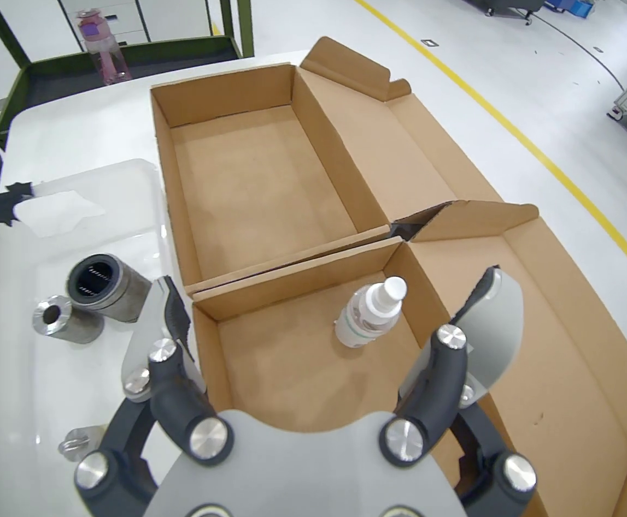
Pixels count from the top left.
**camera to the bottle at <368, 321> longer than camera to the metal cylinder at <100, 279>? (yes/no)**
no

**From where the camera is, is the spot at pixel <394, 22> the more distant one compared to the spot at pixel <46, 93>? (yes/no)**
yes

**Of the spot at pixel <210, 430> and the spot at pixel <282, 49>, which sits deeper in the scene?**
The spot at pixel <282, 49>, I'd say.

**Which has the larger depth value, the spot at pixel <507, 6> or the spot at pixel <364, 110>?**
The spot at pixel <507, 6> sits farther back.

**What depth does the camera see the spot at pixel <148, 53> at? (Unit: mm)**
I'd estimate 794 millimetres.

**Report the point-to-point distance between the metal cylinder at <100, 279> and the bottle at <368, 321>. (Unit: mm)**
Close to 264 millimetres.

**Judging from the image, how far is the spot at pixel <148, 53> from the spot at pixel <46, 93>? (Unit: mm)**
It's about 323 millimetres.

